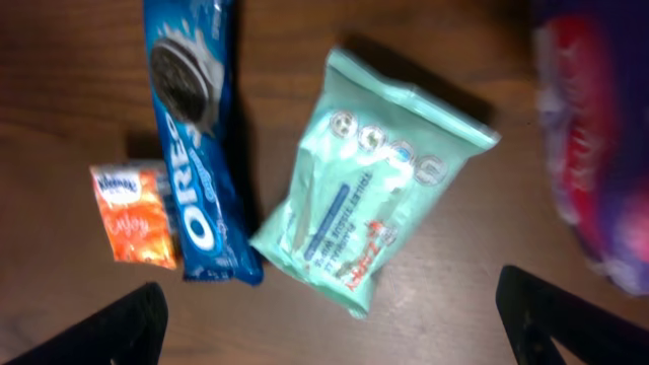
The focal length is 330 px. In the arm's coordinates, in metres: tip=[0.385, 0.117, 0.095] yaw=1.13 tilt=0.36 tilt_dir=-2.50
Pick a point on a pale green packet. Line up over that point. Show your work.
Pale green packet: pixel (388, 143)
Where the gripper would land: (372, 211)
Error right in the picture ≈ 0.007 m
Error up in the picture ≈ 0.035 m
Picture right, in the arm's axes = (cos(yaw), sin(yaw)) = (cos(1.13), sin(1.13)) = (0.427, 0.904)
Picture up, in the arm's axes = (-sin(yaw), cos(yaw)) = (-0.904, 0.427)
Move = error right · picture right + error up · picture up = 0.007 · (0.427, 0.904) + 0.035 · (-0.904, 0.427) = (-0.029, 0.021) m
New position = tip + move = (0.385, 0.117) + (-0.029, 0.021) = (0.356, 0.138) m
Distance to move = √((-0.029)² + 0.021²) = 0.036 m
Lined up before the move (within 0.02 m)? 0.036 ≥ 0.02, so no
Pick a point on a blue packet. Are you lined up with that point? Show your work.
Blue packet: pixel (188, 24)
Where the gripper would land: (372, 211)
Error right in the picture ≈ -0.099 m
Error up in the picture ≈ 0.092 m
Picture right, in the arm's axes = (cos(yaw), sin(yaw)) = (cos(1.13), sin(1.13)) = (0.427, 0.904)
Picture up, in the arm's axes = (-sin(yaw), cos(yaw)) = (-0.904, 0.427)
Move = error right · picture right + error up · picture up = -0.099 · (0.427, 0.904) + 0.092 · (-0.904, 0.427) = (-0.125, -0.050) m
New position = tip + move = (0.385, 0.117) + (-0.125, -0.050) = (0.260, 0.067) m
Distance to move = √((-0.125)² + (-0.050)²) = 0.135 m
Lined up (within 0.02 m)? 0.135 ≥ 0.02, so no
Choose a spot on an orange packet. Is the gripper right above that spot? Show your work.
Orange packet: pixel (132, 186)
Where the gripper would land: (372, 211)
Error right in the picture ≈ -0.153 m
Error up in the picture ≈ -0.001 m
Picture right, in the arm's axes = (cos(yaw), sin(yaw)) = (cos(1.13), sin(1.13)) = (0.427, 0.904)
Picture up, in the arm's axes = (-sin(yaw), cos(yaw)) = (-0.904, 0.427)
Move = error right · picture right + error up · picture up = -0.153 · (0.427, 0.904) + (-0.001) · (-0.904, 0.427) = (-0.064, -0.139) m
New position = tip + move = (0.385, 0.117) + (-0.064, -0.139) = (0.321, -0.022) m
Distance to move = √((-0.064)² + (-0.139)²) = 0.153 m
Lined up (within 0.02 m)? 0.153 ≥ 0.02, so no
